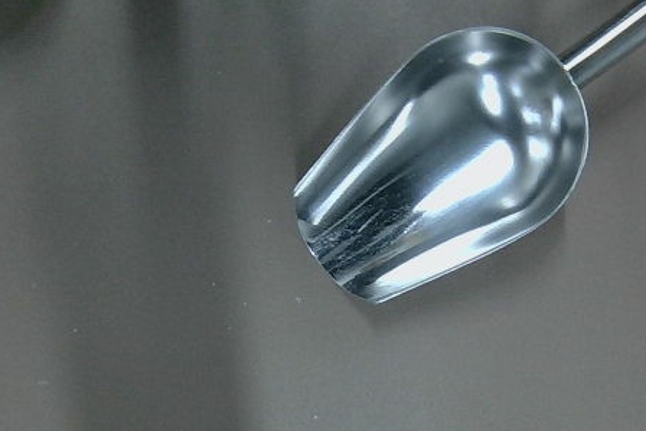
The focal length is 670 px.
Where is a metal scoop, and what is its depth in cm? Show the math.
Location: (462, 156)
Edge pixels: (449, 35), (581, 167)
Size in pixels = sqrt((581 - 449)^2 + (167 - 35)^2) = 187 px
Actual size: about 8.6 cm
Depth = focal length * actual size / size in pixels = 670 * 8.6 / 187 = 30.8 cm
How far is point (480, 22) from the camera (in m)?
0.339
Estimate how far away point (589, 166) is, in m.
0.350
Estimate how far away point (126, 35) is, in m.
0.331
